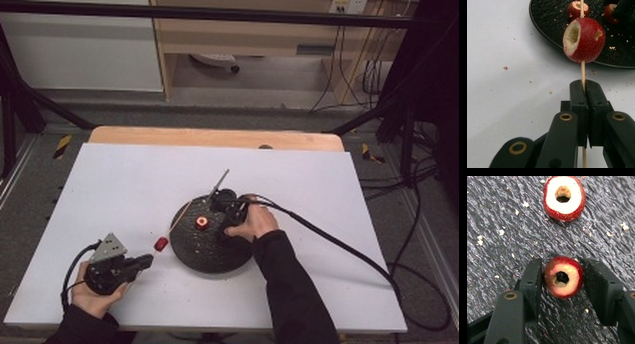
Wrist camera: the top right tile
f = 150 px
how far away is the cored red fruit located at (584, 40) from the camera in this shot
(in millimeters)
90 mm
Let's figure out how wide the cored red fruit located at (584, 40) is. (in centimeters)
2.7 cm
